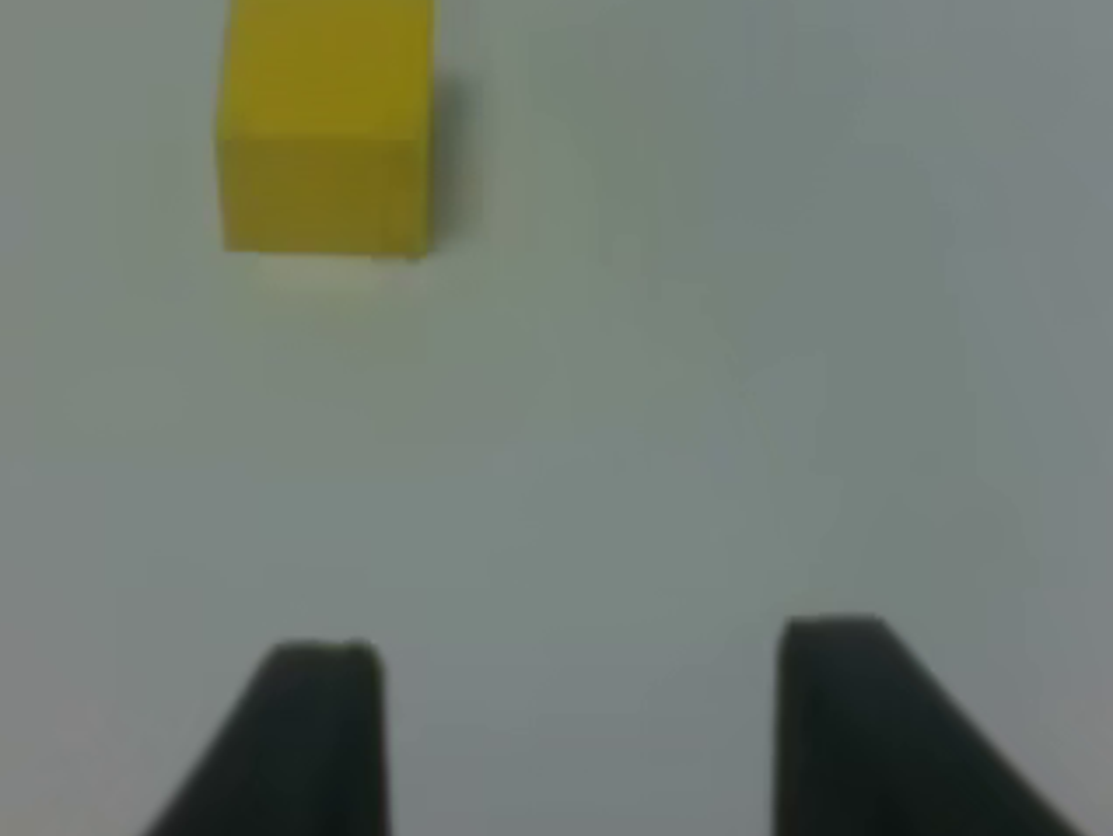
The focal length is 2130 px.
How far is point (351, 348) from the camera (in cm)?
40.8
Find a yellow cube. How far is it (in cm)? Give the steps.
Pixel: (323, 89)
Edges: (218, 112), (428, 118)
Size in pixels = sqrt((428 - 218)**2 + (118 - 112)**2) = 210 px
Actual size ~ 3.9 cm
Distance = focal length * actual size / size in pixels = 2130 * 3.9 / 210 = 39.6 cm
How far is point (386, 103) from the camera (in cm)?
39.6
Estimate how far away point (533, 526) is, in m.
0.388
